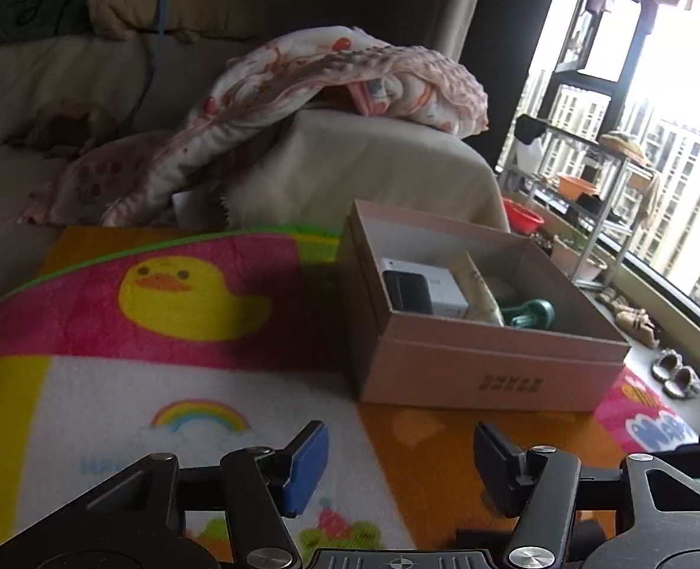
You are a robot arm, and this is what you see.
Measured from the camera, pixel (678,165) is 191 cm away.
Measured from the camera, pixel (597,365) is 28 cm away.
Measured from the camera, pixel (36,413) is 19 cm away.
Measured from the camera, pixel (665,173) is 199 cm away.
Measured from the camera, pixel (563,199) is 218 cm away.
